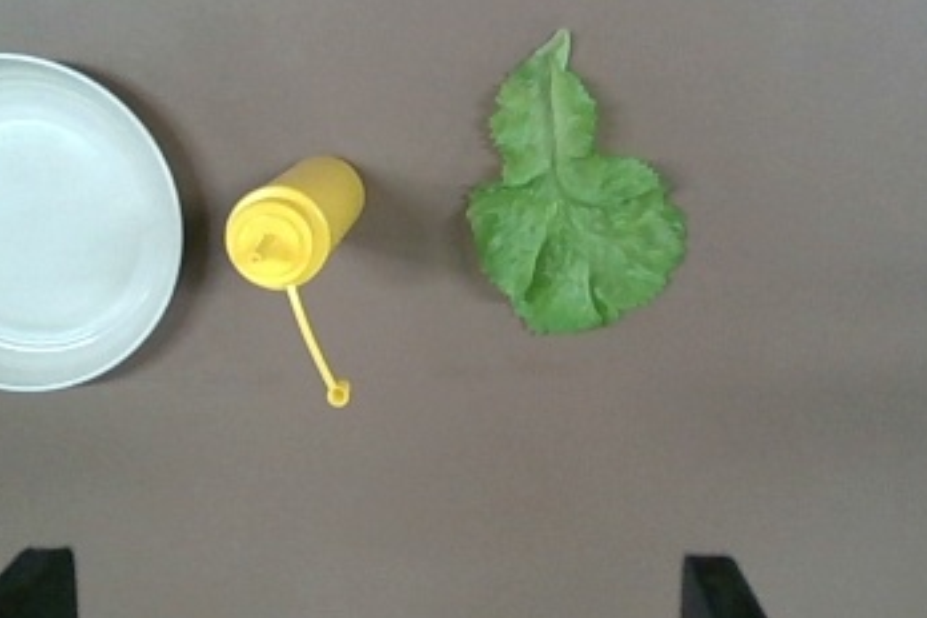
Question: How wide is the lettuce near [574, 214] where the fingers would close on it in m? Tell me briefly.
Answer: The lettuce near [574, 214] is roughly 0.098 m across.

Question: Give me a length estimate for the lettuce near [574, 214]. Measure in m. Tell me briefly.
Answer: In real life, the lettuce near [574, 214] is about 0.142 m long.

